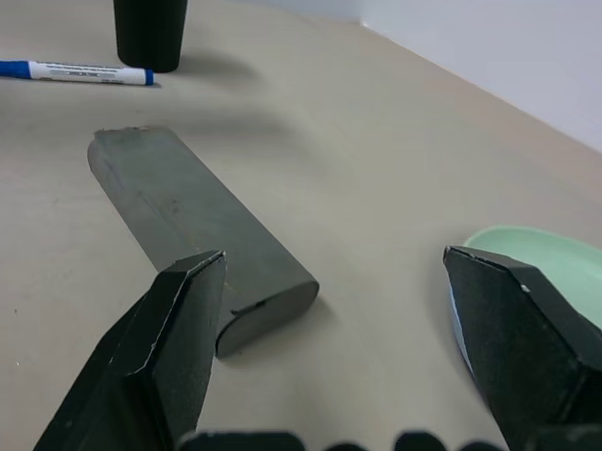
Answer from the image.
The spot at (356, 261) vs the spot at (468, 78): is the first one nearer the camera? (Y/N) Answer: Y
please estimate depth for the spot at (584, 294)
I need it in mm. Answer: about 281 millimeters
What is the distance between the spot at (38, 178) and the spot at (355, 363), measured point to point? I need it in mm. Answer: about 210 millimeters
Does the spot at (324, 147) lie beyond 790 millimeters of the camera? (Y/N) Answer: N
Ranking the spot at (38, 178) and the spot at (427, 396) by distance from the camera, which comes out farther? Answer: the spot at (38, 178)
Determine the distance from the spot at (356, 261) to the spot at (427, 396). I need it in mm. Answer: about 86 millimeters
